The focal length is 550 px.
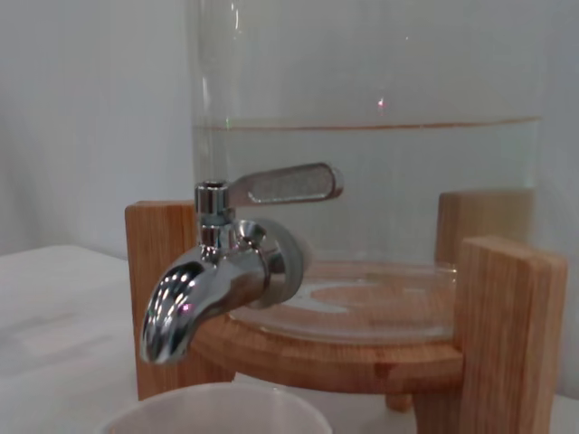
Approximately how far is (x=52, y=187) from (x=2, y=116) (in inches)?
5.68

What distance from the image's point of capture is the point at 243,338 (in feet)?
0.671

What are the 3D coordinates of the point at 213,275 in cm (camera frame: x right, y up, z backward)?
(-2.7, -1.8, -17.6)

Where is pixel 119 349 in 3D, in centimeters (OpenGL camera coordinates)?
(-13.6, -10.1, -42.6)

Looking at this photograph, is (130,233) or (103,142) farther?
(103,142)

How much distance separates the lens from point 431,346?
0.638 ft

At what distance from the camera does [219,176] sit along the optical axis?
198mm

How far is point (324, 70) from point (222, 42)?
0.041 metres

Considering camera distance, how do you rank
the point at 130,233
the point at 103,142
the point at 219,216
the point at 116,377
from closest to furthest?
the point at 219,216
the point at 130,233
the point at 116,377
the point at 103,142

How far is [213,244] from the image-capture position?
17.9 cm

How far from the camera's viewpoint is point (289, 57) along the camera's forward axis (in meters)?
0.197

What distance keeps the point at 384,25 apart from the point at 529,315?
108mm

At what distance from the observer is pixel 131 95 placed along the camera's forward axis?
589mm

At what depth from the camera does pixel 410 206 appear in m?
0.202

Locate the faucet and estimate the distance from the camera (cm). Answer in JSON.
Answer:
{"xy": [210, 287], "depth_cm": 17.4}

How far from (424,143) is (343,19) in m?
0.053

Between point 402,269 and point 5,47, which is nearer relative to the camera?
point 402,269

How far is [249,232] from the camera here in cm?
19.0
